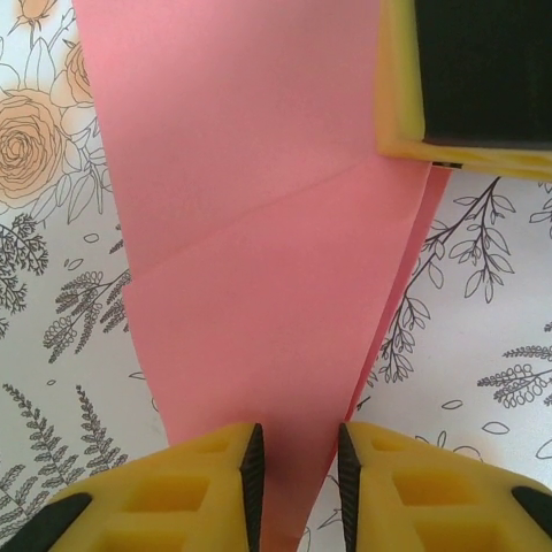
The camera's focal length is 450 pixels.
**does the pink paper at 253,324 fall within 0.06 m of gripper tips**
yes

